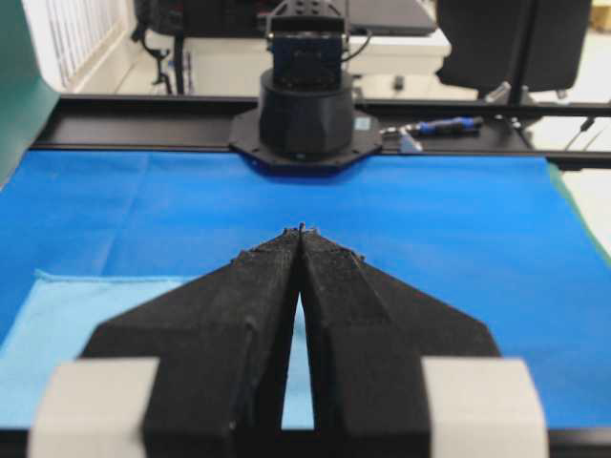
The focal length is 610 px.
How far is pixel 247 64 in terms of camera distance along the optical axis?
1499mm

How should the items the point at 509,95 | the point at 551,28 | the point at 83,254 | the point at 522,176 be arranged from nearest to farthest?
1. the point at 83,254
2. the point at 522,176
3. the point at 509,95
4. the point at 551,28

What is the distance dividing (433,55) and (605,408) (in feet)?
4.206

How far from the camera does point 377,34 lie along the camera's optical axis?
130.2 cm

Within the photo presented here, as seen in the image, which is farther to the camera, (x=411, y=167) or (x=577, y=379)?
(x=411, y=167)

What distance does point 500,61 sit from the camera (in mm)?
1827

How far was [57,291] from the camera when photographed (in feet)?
0.361

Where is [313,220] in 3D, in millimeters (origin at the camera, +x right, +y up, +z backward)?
(22, 5, -697)

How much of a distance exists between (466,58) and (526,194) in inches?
46.82

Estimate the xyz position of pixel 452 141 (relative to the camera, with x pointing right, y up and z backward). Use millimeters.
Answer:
(230, 121, -883)

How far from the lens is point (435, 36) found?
130.8 cm

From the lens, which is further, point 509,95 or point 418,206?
point 509,95

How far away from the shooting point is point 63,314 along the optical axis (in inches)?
3.90

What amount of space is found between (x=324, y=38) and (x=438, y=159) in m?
0.254

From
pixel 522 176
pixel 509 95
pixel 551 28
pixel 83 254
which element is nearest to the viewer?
pixel 83 254

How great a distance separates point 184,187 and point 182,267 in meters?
0.174

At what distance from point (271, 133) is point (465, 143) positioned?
0.953 ft

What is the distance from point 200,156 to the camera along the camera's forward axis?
83.5 cm

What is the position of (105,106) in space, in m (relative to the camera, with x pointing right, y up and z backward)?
(-0.295, 0.186, -0.948)

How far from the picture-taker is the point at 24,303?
0.103 m

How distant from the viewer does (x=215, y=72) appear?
1523 millimetres

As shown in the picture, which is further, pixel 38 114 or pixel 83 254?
pixel 38 114

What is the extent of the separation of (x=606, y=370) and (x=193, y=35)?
54.38 inches
